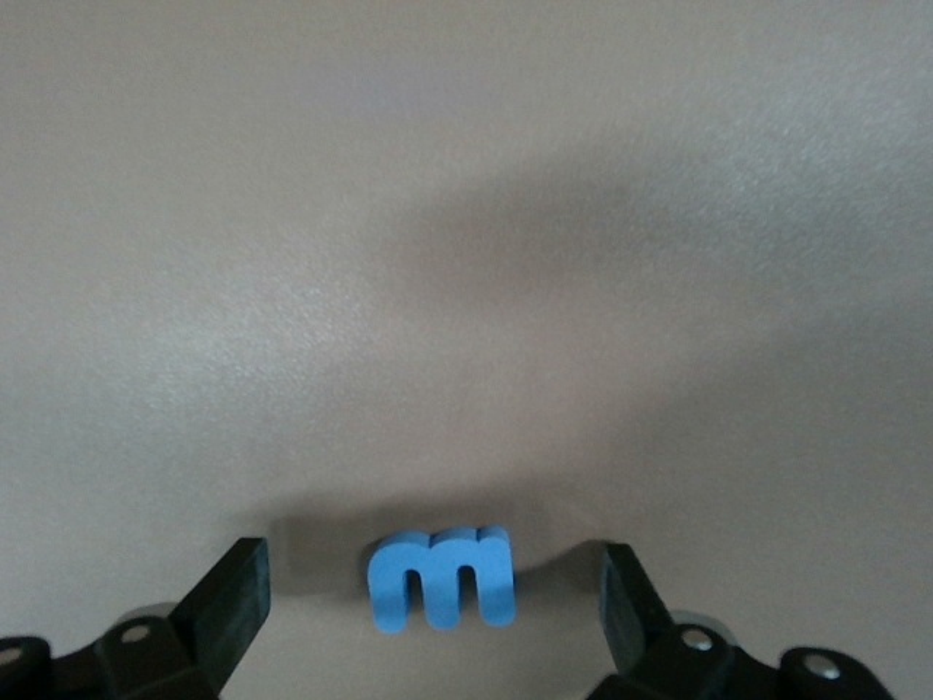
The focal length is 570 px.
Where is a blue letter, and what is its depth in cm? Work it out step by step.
Position in the image: (439, 557)
Endpoints: (438, 533), (443, 628)
Apparent span = sqrt((443 - 438)^2 + (628 - 533)^2) = 95 px
Physical span ≈ 2.5 cm
Distance from the camera = focal length * physical span / apparent span = 570 * 2.5 / 95 = 15.0 cm
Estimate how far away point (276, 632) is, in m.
0.155
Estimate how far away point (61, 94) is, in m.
0.141
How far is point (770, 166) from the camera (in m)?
0.135
